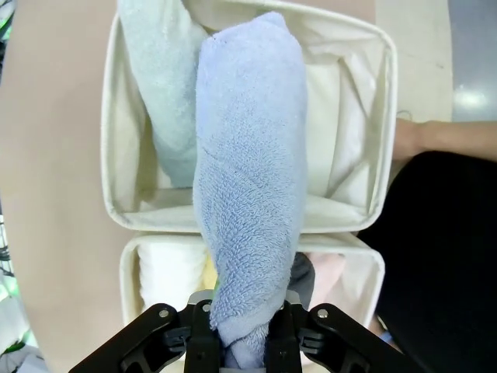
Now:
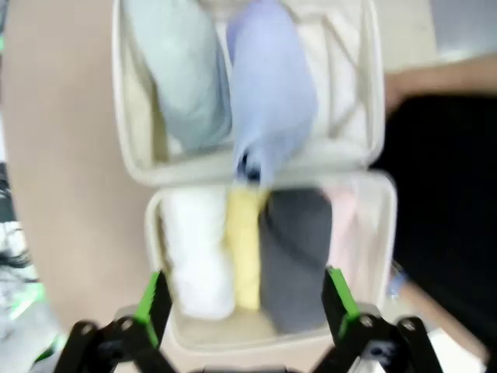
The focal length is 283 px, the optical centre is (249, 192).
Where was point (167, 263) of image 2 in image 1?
[140, 301]
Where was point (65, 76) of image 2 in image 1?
[61, 84]
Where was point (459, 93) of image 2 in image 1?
[471, 158]
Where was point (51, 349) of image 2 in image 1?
[23, 341]
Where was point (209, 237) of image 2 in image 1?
[185, 283]
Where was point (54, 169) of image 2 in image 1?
[41, 178]
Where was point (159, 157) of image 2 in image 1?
[145, 188]
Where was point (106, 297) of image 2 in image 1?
[80, 311]
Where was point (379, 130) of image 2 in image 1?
[380, 195]
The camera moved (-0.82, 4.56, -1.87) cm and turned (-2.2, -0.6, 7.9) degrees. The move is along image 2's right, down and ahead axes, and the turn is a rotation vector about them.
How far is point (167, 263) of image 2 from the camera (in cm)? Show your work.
Same point in image 1: (140, 301)
Lens distortion: too large to triangulate
Estimated depth ≈ 31.9 cm
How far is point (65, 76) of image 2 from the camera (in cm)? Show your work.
Same point in image 1: (61, 84)
Lens distortion: too large to triangulate
Estimated depth ≈ 33.4 cm
